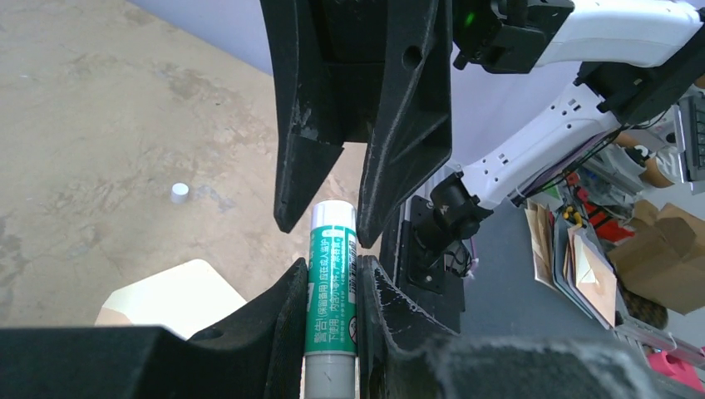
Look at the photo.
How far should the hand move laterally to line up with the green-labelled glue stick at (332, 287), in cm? 0.1 left
